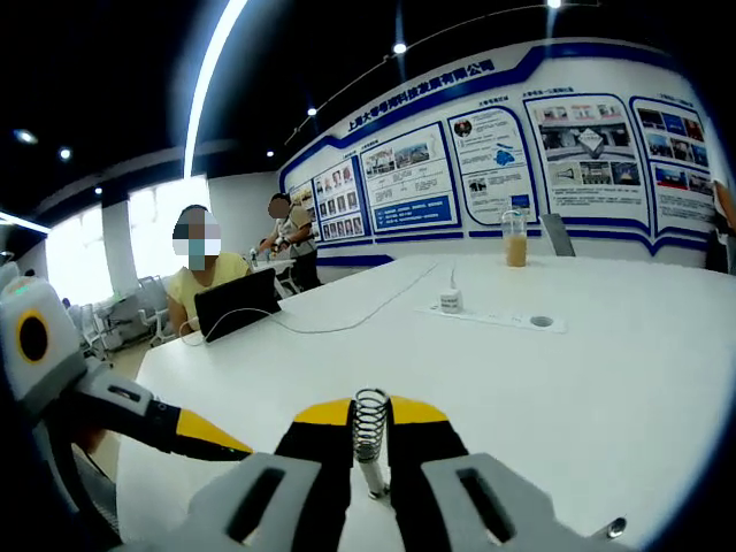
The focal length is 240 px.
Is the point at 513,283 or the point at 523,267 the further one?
the point at 523,267

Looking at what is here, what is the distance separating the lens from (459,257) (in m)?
0.974

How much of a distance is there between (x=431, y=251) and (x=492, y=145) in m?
1.261

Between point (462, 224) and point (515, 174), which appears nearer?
point (515, 174)

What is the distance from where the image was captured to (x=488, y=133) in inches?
63.48

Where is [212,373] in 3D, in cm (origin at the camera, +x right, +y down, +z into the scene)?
(-27.3, 15.1, 32.7)

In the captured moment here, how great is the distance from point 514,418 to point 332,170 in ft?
11.641

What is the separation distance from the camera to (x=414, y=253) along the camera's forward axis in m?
2.665

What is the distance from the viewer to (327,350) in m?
0.372

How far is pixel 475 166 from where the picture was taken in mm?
1818

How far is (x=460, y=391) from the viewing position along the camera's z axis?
0.227 metres

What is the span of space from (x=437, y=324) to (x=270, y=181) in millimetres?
5061

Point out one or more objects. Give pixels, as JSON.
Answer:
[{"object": "coil", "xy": [370, 430]}]

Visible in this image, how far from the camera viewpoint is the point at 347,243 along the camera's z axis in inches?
134.99

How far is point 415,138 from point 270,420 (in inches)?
101.46

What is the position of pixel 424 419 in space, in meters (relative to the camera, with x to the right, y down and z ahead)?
(0.020, 0.051, 0.081)

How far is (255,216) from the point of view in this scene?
426.5 centimetres

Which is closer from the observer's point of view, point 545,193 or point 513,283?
point 513,283
